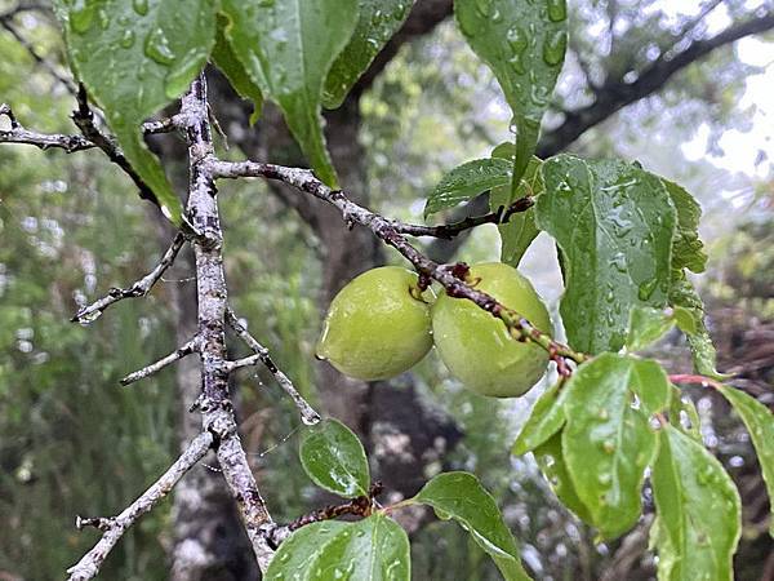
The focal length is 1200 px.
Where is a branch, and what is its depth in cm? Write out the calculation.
Location: (400, 245)
Endpoints: (209, 158), (583, 359)
Size in pixels = sqrt((583 - 209)**2 + (359 - 158)**2) = 425 px
Real size ~ 10.7 cm
Distance = focal length * real size / size in pixels = 1200 * 10.7 / 425 = 30.2 cm
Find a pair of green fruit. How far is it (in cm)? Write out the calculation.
Location: (446, 322)
Endpoints: (325, 322), (550, 329)
Size in pixels = sqrt((550 - 325)**2 + (329 - 322)**2) = 225 px
Real size ~ 6.1 cm
Distance = focal length * real size / size in pixels = 1200 * 6.1 / 225 = 32.5 cm
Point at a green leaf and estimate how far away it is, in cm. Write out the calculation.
Location: (608, 244)
Endpoints: (600, 162), (615, 350)
Size in pixels = sqrt((615 - 600)**2 + (350 - 162)**2) = 189 px
Real size ~ 4.6 cm
Distance = focal length * real size / size in pixels = 1200 * 4.6 / 189 = 29.2 cm
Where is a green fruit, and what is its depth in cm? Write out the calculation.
Location: (490, 336)
Endpoints: (484, 264), (497, 397)
Size in pixels = sqrt((497 - 484)**2 + (397 - 264)**2) = 134 px
Real size ~ 3.5 cm
Distance = focal length * real size / size in pixels = 1200 * 3.5 / 134 = 31.3 cm
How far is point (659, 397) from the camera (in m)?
0.25
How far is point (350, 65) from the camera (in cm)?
27.9
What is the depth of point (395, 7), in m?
0.28
